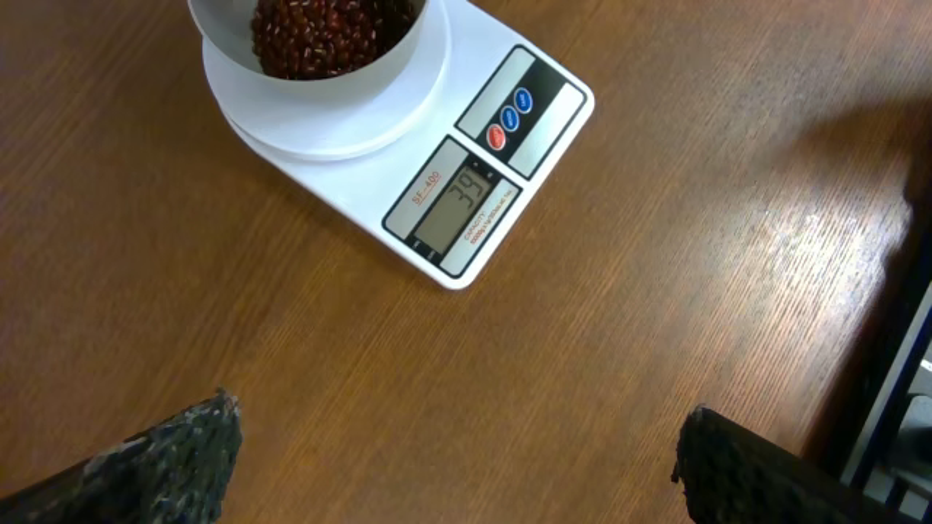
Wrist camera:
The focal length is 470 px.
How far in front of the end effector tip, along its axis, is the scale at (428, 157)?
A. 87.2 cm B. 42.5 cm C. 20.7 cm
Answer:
C
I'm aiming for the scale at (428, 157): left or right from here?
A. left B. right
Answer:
A
